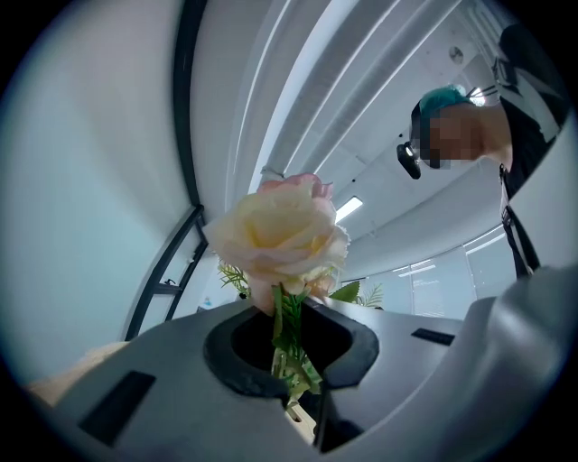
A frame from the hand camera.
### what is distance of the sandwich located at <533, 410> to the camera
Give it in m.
can't see any sandwich

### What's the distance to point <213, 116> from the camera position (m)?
0.53

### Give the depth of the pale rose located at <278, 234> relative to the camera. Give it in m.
0.09

